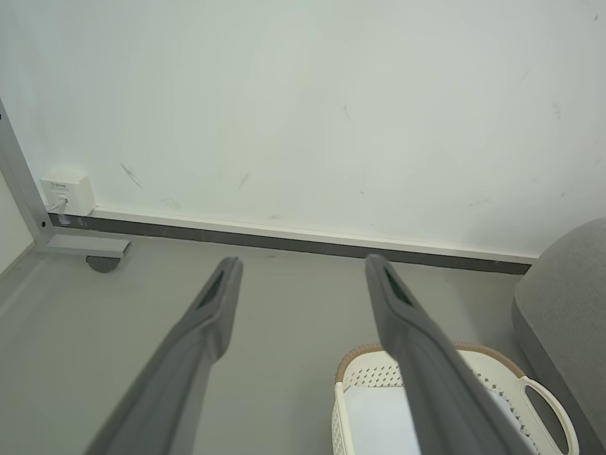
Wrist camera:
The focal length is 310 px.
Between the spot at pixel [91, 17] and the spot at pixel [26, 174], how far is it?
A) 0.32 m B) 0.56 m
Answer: A) 0.32 m
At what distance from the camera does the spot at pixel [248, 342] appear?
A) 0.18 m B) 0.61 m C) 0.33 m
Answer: B) 0.61 m
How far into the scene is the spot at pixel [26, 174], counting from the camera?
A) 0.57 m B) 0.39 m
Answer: A) 0.57 m
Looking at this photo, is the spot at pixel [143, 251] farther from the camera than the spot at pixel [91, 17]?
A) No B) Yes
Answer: B) Yes
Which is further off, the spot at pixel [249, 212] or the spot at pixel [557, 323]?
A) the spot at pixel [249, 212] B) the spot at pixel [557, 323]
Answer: A) the spot at pixel [249, 212]
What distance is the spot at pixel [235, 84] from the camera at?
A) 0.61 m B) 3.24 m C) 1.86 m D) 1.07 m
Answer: A) 0.61 m
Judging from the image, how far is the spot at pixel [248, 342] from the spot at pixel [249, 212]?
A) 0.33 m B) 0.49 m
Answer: A) 0.33 m
